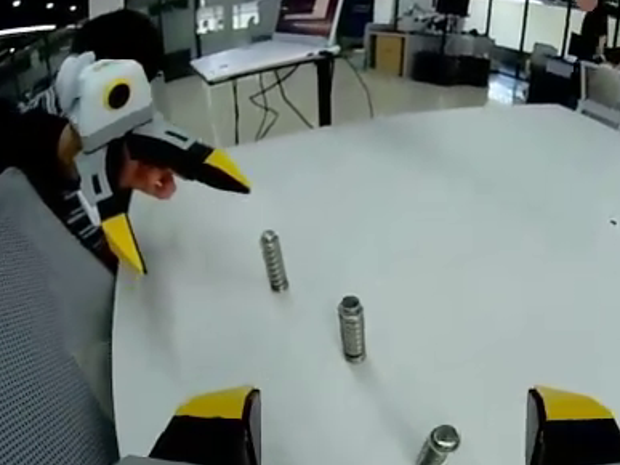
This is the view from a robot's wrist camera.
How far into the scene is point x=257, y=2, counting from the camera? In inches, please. It's roughly 176.0 inches from the lens.
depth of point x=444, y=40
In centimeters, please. Somewhere near 405.9 centimeters.
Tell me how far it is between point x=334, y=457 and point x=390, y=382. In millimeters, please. Roughly 67 millimeters in a straight line.
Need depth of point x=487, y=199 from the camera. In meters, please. It's roughly 0.396 meters from the lens.
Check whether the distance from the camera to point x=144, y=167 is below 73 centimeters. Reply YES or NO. YES.
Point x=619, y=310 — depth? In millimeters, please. About 214 millimeters from the camera.
